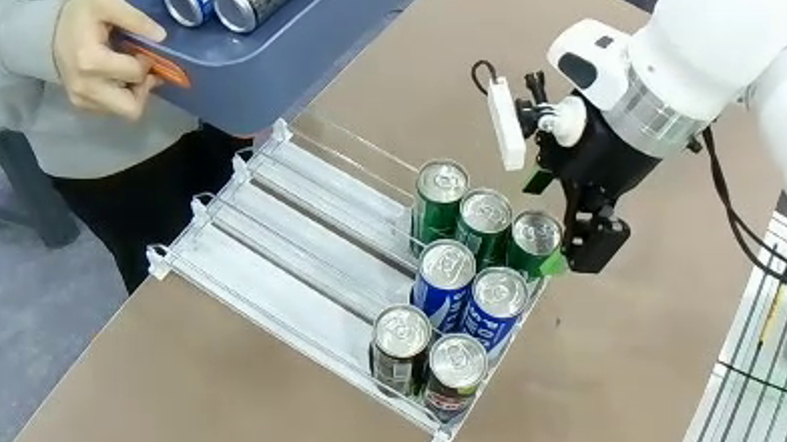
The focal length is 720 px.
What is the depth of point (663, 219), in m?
0.884
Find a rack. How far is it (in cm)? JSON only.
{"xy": [306, 248], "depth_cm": 79.5}
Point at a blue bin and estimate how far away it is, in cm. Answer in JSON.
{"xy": [237, 83], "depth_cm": 53.9}
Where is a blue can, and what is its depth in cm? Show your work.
Location: (500, 294)
Edge pixels: (473, 294), (516, 319)
Size in pixels = √((516 - 473)² + (319 - 294)²) = 50 px
Physical size ≈ 4.5 cm
Depth = focal length × physical size / size in pixels = 720 × 4.5 / 50 = 64.8 cm
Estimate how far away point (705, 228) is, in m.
0.887
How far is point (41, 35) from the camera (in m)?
0.501
